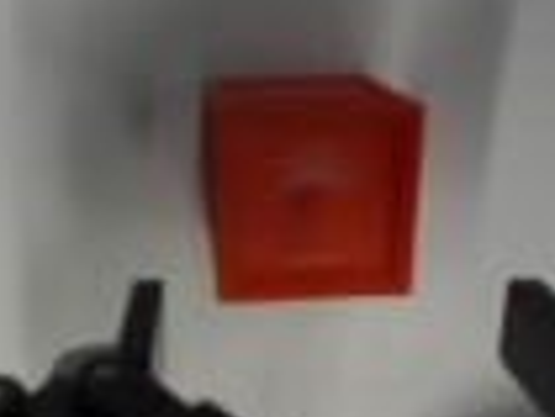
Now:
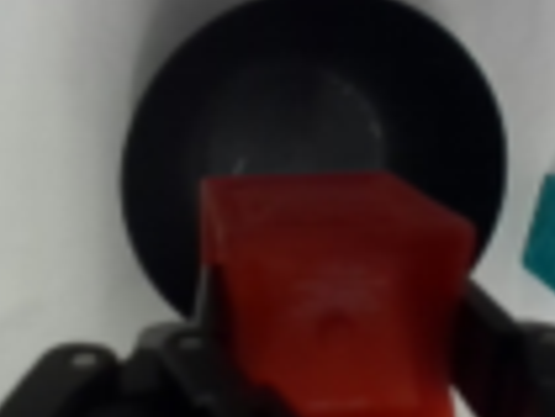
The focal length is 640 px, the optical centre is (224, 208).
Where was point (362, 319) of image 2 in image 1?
moved
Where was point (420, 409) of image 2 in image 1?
moved
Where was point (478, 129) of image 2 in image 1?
out of view
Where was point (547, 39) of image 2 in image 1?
out of view
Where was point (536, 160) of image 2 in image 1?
out of view
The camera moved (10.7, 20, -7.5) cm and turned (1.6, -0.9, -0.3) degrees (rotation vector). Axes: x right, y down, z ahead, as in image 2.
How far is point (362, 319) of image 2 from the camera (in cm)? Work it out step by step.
Match in image 1: it moved, so can't triangulate
Depth by eye ≈ 13.7 cm
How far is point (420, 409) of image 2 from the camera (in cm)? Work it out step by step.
Match in image 1: it moved, so can't triangulate
Depth by eye ≈ 14.1 cm
